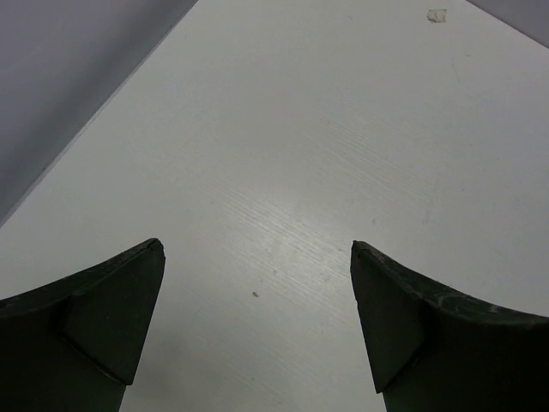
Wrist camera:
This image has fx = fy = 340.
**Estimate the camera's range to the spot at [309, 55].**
Approx. 41.6 centimeters

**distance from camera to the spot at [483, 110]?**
Approx. 42.4 centimeters

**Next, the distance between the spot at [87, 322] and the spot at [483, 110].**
Approx. 49.0 centimeters

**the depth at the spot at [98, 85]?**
Approx. 38.0 centimeters

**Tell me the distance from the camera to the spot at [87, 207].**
Approx. 34.6 centimeters

